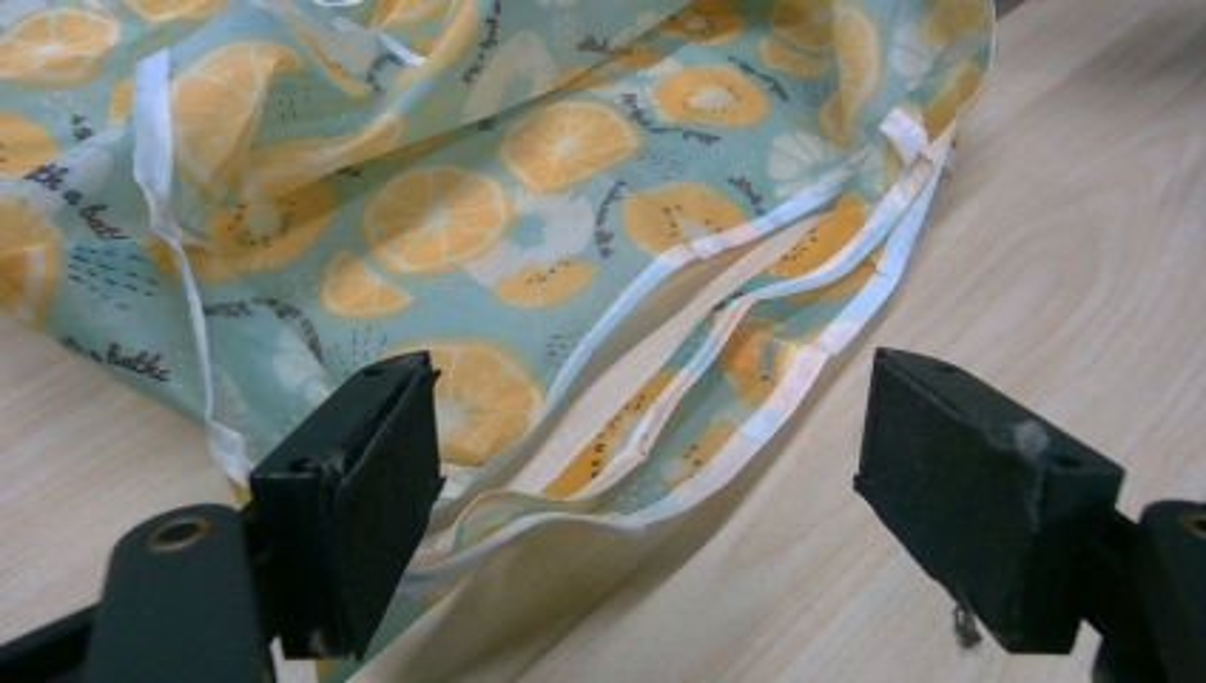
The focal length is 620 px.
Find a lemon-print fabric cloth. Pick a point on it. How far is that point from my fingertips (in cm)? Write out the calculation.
Where the fingertips would meet: pixel (655, 383), depth ≈ 11.4 cm
Lemon-print fabric cloth: pixel (311, 143), depth ≈ 17.5 cm
Ahead = object depth - fingertip depth = 17.5 - 11.4 = 6.1 cm
Right of the fingertips ≈ -9.3 cm
Down from the fingertips ≈ -6.4 cm
Straight-line distance = √(ahead² + right² + down²) = √(6.1² + (-9.3)² + (-6.4)²) = 12.8 cm
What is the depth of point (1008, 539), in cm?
6.8
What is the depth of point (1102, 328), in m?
0.180
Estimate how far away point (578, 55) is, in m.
0.239
